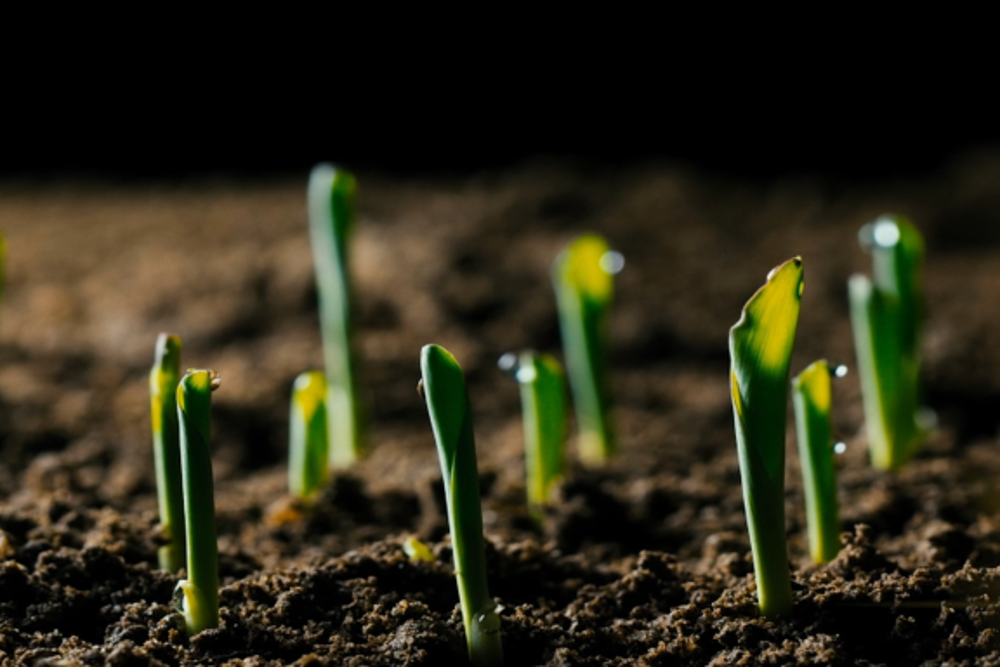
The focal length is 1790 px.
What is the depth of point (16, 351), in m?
0.402
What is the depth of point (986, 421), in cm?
36.3
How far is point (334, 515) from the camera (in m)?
0.311
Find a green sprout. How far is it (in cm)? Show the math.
Position in the image: (766, 424)
Edges: (766, 615), (776, 268)
Size in pixels = √((776 − 766)² + (615 − 268)²) = 347 px
Actual size ≈ 4.7 cm
Depth = focal length × actual size / size in pixels = 1790 × 4.7 / 347 = 24.2 cm
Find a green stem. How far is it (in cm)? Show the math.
Position in the image: (335, 308)
Edges: (328, 165), (346, 464)
Size in pixels = √((346 − 328)² + (464 − 165)²) = 300 px
Actual size ≈ 5.6 cm
Depth = focal length × actual size / size in pixels = 1790 × 5.6 / 300 = 33.4 cm
